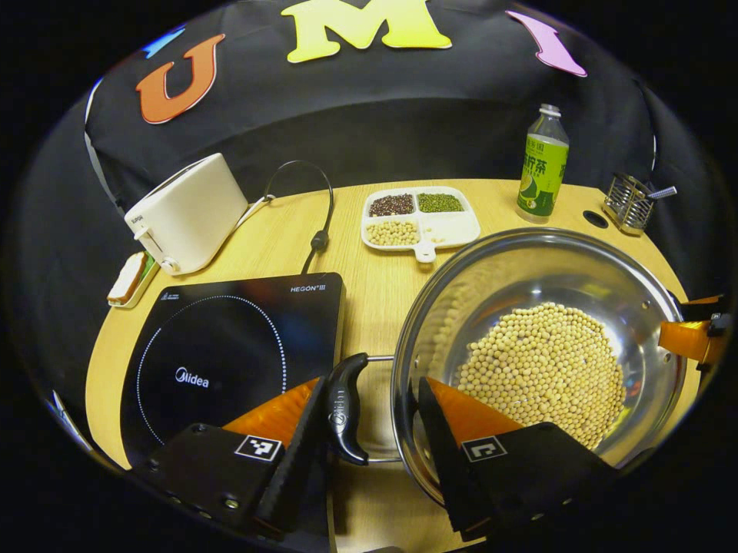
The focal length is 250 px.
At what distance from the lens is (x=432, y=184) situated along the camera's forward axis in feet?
1.310

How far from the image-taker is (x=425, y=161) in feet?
1.550

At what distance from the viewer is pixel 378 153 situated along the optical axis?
46.0 cm

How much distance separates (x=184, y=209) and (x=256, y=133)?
0.266 meters

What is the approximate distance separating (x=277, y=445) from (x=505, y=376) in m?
0.160

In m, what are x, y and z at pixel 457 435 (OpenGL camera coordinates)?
(0.034, -0.071, -0.073)

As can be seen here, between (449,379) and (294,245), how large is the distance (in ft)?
0.916

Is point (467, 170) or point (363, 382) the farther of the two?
point (467, 170)

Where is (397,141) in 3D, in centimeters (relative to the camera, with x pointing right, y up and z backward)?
(5.5, 31.8, -43.7)

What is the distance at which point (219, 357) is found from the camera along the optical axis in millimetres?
167

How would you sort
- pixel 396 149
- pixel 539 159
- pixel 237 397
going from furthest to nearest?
pixel 396 149 → pixel 539 159 → pixel 237 397

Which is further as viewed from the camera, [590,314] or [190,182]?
[190,182]

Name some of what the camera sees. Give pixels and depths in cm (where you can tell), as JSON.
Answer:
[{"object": "bread slice", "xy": [132, 276]}, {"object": "black induction cooktop", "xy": [221, 345], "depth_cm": 17.7}, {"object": "steel pot", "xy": [505, 276], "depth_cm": 18.4}, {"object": "white toaster", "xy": [186, 210], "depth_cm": 27.8}, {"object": "green bottle", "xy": [542, 166], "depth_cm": 21.7}, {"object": "wire holder", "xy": [627, 203]}]

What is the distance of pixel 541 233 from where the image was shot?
16.7 cm

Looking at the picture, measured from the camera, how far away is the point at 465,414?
89 millimetres

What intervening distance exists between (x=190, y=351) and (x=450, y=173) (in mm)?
583

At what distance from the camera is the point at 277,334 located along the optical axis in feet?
0.589

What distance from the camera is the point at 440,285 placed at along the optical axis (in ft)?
0.529
